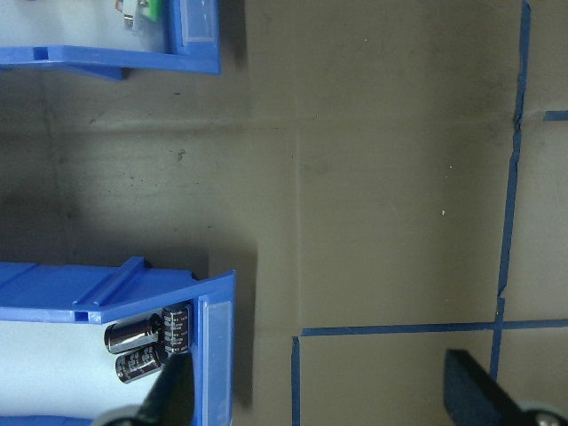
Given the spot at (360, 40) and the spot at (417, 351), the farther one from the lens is the spot at (417, 351).
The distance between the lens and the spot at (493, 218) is 44.9 cm.
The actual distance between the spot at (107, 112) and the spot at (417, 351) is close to 43.3 cm.
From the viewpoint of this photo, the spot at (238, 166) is 43.1 cm away.
